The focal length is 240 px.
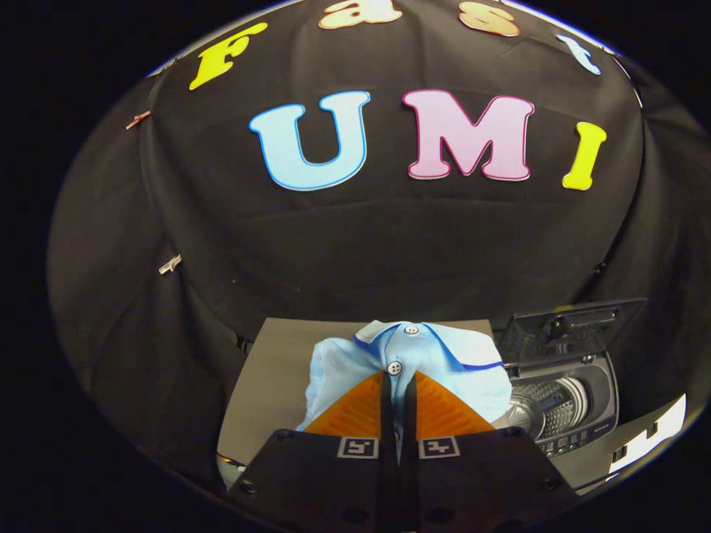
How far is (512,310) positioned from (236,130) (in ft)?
4.272

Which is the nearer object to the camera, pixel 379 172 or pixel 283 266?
pixel 379 172

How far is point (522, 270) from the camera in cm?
75.2

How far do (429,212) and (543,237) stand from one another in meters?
0.438

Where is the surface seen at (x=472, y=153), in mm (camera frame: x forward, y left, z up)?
(534, -299, 359)

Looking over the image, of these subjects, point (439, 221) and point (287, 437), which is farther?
point (439, 221)

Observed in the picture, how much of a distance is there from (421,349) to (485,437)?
0.088m

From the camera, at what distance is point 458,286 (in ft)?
2.724

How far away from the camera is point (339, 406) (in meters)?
0.096

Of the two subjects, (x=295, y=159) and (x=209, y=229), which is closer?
(x=295, y=159)

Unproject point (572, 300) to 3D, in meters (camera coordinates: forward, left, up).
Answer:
(0.822, -1.047, -0.182)

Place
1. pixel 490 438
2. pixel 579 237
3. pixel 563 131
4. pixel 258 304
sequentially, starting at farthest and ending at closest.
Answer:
pixel 258 304 → pixel 579 237 → pixel 563 131 → pixel 490 438

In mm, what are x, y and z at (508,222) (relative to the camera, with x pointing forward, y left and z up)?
(647, -475, 169)

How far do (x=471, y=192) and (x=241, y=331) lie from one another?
119.4cm

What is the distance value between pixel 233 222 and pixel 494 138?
84.6cm

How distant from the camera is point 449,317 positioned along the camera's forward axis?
948 millimetres

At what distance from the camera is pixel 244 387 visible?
289mm

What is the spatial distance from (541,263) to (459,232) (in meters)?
0.395

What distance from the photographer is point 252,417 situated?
0.246m

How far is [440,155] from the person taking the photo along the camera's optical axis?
555mm

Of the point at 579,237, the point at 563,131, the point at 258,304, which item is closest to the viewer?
the point at 563,131

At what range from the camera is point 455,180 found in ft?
1.949

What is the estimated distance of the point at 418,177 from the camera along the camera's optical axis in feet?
1.981
